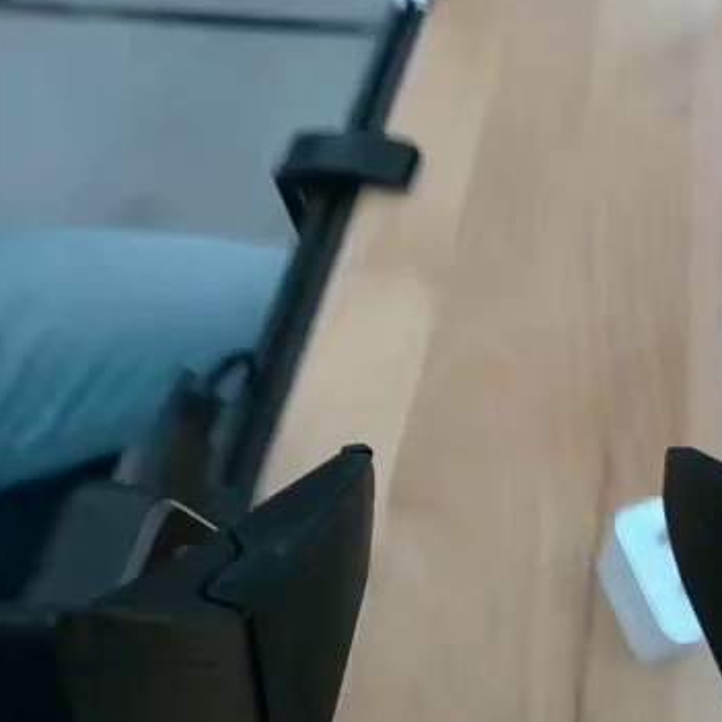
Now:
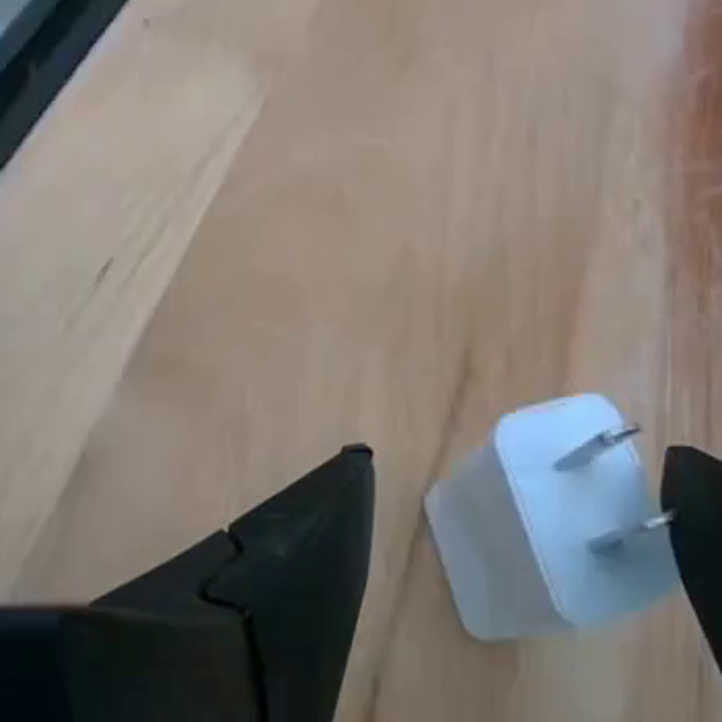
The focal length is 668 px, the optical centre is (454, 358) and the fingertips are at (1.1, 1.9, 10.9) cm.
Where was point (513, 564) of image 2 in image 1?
[646, 606]
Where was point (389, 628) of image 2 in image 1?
[582, 666]
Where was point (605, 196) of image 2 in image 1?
[693, 312]
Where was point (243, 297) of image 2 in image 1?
[449, 445]
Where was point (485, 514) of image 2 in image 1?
[622, 575]
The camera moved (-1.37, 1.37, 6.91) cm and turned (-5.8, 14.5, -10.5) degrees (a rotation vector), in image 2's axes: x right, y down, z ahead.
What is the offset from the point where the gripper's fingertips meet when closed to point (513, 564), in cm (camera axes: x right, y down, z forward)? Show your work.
In image 1: (646, 606)
Lens distortion: small
Corrected for the turn = (646, 606) rotated by (5.8, -14.5, 10.5) degrees = (431, 539)
Disparity in x = 431 - 513 = -82 px
Pixels from centre = 431 - 454 = -23 px
Depth = (focal length * move right - pixels from centre * move ahead) / disparity = (668 * (-1.37) - (-23) * 6.91) / (-82) = (-915.16 - (-158.93)) / (-82) = -756.23 / (-82) = 9.2 cm
Right of the camera = (x - centre x) * depth / focal length = (513 - 454) * 9.2 / 668 = 0.8 cm
Down from the camera = (y - centre y) * depth / focal length = (564 - 358) * 9.2 / 668 = 2.8 cm
From the fingertips = (right, down, depth) - fingertips = (0.8, 2.8, 9.2) - (1.1, 1.9, 10.9) = (-0.3, 0.9, -1.7) cm
Is that point where the fingertips would close? yes
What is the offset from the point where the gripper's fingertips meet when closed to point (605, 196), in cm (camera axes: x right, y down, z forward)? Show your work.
In image 1: (693, 312)
Lens distortion: small
Corrected for the turn = (693, 312) rotated by (5.8, -14.5, 10.5) degrees = (527, 275)
Disparity in y = 275 - 196 = 79 px
Pixels from centre = 275 - 358 = -83 px
Depth = (focal length * move down - pixels from centre * move ahead) / disparity = (668 * 1.37 - (-83) * 6.91) / 79 = (915.16 - (-573.53)) / 79 = 1488.69 / 79 = 18.8 cm
Right of the camera = (x - centre x) * depth / focal length = (605 - 454) * 18.8 / 668 = 4.2 cm
Down from the camera = (y - centre y) * depth / focal length = (196 - 358) * 18.8 / 668 = -4.6 cm
From the fingertips = (right, down, depth) - fingertips = (4.2, -4.6, 18.8) - (1.1, 1.9, 10.9) = (3.1, -6.5, 7.9) cm
Is that point where the fingertips would close? no
